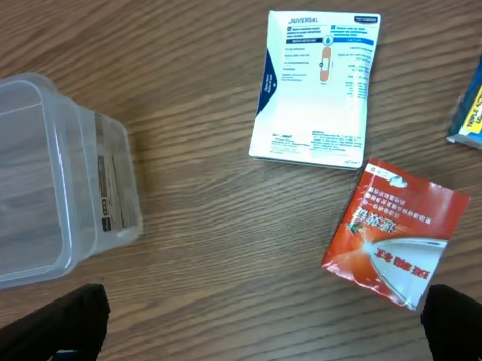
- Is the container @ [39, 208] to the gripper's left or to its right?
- Left.
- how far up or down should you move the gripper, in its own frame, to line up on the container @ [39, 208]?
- Down: 8.9 centimetres.
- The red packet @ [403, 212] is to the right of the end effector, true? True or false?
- True.
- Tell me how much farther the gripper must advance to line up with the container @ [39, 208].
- 21.2 centimetres.
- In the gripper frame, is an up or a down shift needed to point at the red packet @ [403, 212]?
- Down.
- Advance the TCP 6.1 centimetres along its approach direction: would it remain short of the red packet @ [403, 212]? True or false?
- True.
